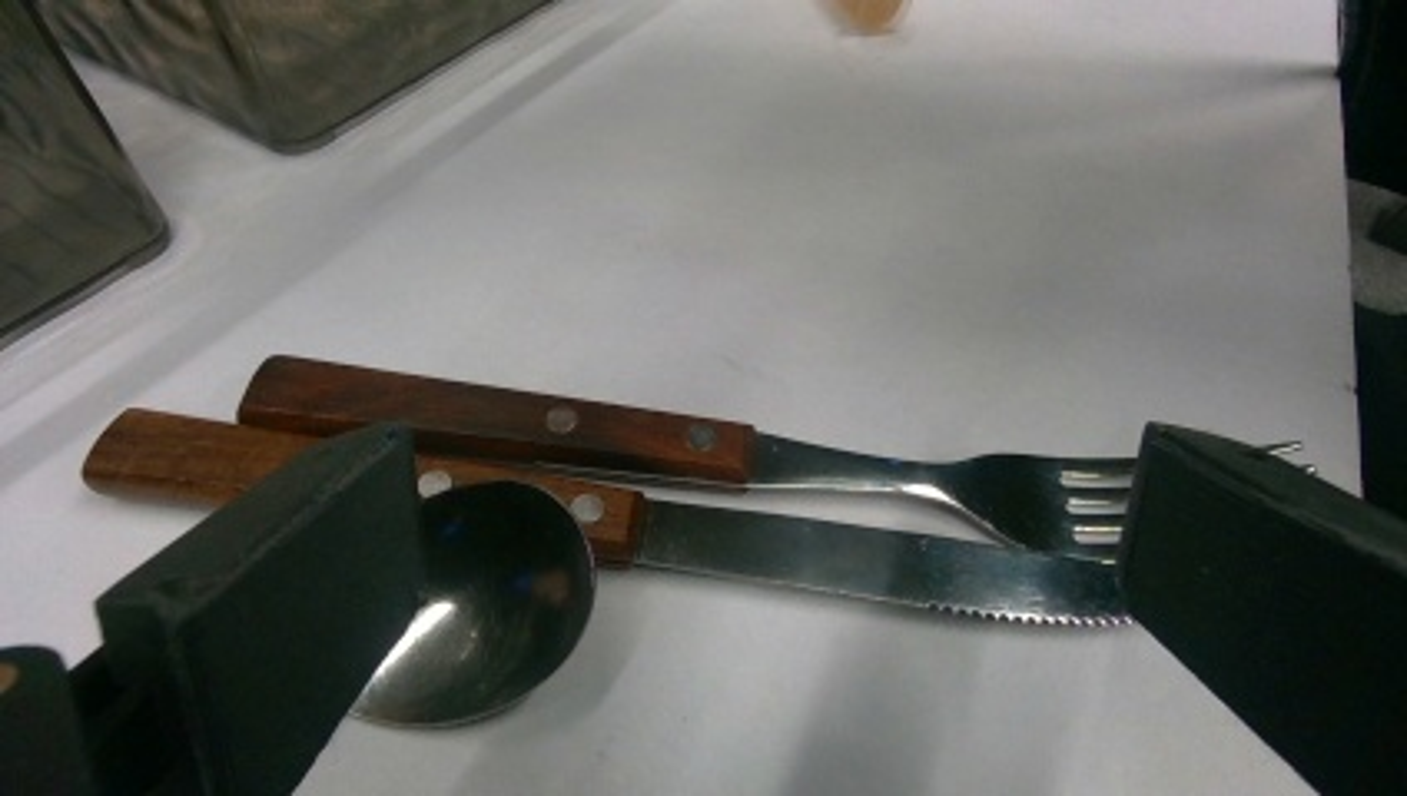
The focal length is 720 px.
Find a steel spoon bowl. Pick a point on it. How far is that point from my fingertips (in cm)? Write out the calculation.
Where the fingertips would meet: at (769, 439), depth ≈ 11.2 cm
Steel spoon bowl: at (482, 598), depth ≈ 11.4 cm
Forward = object depth − fingertip depth = 11.4 − 11.2 = 0.2 cm
Right of the fingertips ≈ -4.5 cm
Down from the fingertips ≈ 2.5 cm
Distance = √(forward² + right² + down²) = √(0.2² + (-4.5)² + 2.5²) = 5.2 cm
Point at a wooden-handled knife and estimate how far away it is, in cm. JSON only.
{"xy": [864, 565], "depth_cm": 13.1}
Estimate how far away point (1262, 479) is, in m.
0.06
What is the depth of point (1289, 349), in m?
0.18
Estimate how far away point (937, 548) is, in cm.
13.4
